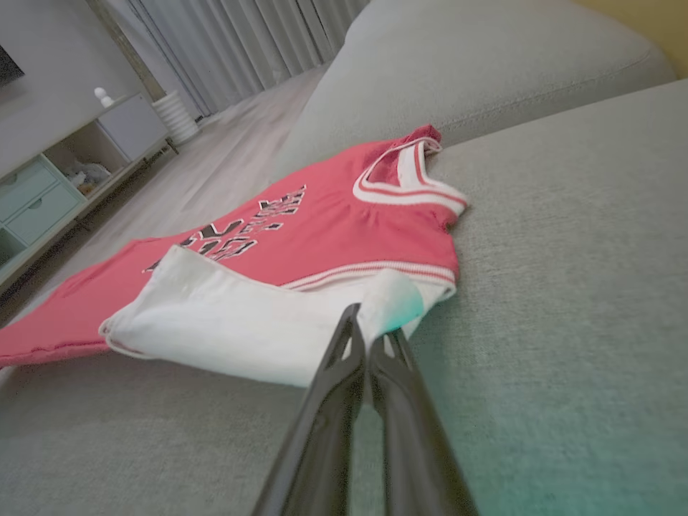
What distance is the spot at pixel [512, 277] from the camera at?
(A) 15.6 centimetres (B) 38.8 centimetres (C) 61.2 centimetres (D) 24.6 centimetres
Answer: (A) 15.6 centimetres
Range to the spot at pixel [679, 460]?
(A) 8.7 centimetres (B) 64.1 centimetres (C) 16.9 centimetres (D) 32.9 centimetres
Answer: (A) 8.7 centimetres
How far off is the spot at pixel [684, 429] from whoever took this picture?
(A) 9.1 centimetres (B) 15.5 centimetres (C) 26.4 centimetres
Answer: (A) 9.1 centimetres
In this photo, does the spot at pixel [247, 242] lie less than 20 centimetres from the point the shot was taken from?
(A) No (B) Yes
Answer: (A) No
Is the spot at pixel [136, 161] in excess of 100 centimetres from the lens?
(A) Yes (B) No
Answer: (A) Yes
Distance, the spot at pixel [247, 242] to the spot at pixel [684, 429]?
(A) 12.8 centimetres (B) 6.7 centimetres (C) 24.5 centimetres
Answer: (C) 24.5 centimetres
